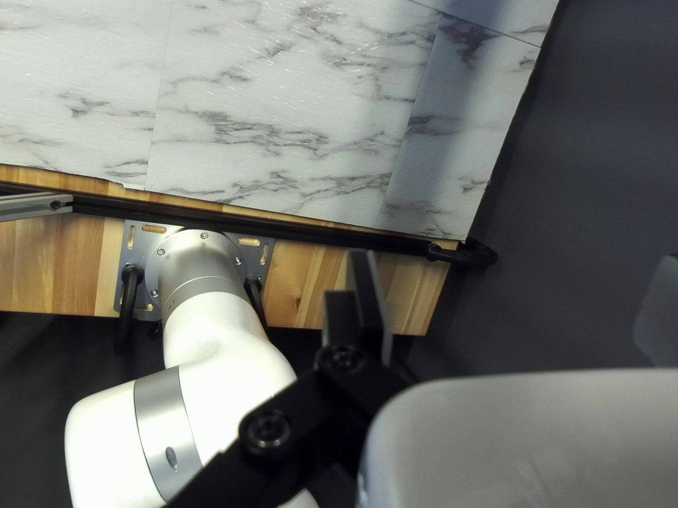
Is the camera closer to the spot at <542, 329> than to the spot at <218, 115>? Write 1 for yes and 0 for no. 0
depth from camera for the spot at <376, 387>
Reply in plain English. The spot at <376, 387> lies at roughly 10 cm from the camera.
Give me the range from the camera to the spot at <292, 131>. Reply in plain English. In this image, the depth of the spot at <292, 131> is roughly 60 cm.
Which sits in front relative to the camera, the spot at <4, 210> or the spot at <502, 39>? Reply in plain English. Of the spot at <4, 210> and the spot at <502, 39>, nearest the camera position is the spot at <4, 210>.
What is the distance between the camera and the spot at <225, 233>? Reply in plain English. The spot at <225, 233> has a depth from the camera of 61 cm.
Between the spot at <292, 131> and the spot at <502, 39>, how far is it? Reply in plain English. Measured point to point, the spot at <502, 39> and the spot at <292, 131> are 30 cm apart.
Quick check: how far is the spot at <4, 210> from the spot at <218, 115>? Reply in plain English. Measured point to point, the spot at <4, 210> and the spot at <218, 115> are 24 cm apart.
